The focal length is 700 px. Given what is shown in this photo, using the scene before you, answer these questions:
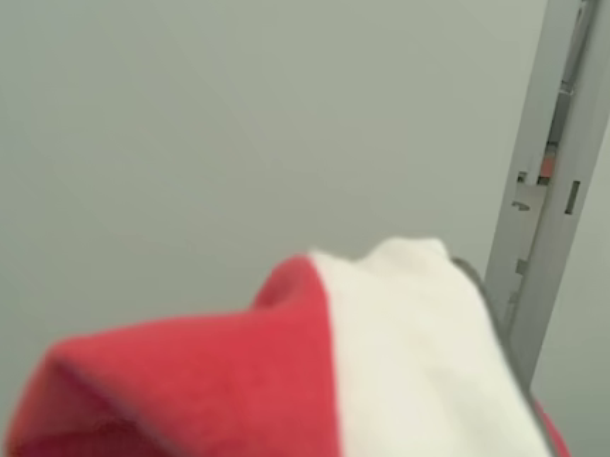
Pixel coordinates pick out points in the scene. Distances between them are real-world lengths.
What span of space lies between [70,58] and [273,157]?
0.603 ft

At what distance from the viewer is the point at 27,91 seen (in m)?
0.608

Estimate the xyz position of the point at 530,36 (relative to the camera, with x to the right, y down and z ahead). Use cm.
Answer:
(20.2, -17.2, 60.2)

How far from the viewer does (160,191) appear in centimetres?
64.3

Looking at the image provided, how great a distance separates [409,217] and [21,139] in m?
0.345

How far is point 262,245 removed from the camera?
0.663 m

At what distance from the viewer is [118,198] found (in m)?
0.644

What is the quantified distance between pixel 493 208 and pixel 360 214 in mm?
130

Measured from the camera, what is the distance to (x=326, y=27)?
592 mm

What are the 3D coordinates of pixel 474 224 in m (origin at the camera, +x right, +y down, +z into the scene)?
(0.166, -0.003, 0.663)

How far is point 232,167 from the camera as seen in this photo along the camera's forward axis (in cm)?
63.8

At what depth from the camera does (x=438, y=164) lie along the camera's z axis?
25.26 inches

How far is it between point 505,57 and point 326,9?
166 mm

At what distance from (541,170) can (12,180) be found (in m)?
0.480

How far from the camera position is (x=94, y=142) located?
2.054 ft

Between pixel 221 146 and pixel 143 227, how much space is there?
0.338 feet

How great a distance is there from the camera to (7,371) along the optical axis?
698 mm

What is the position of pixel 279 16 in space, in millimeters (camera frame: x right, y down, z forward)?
(-20, -176, 586)
